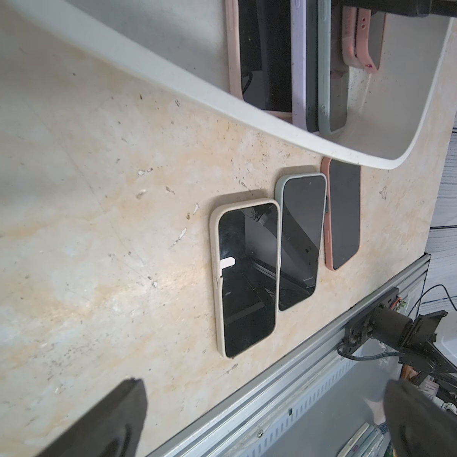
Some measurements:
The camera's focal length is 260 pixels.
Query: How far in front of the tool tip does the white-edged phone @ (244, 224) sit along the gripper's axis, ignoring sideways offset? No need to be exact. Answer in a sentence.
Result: Looking down the gripper's axis, the fingertips are behind the white-edged phone @ (244, 224) by 0.15 m.
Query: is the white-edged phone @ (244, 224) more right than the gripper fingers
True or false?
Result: False.
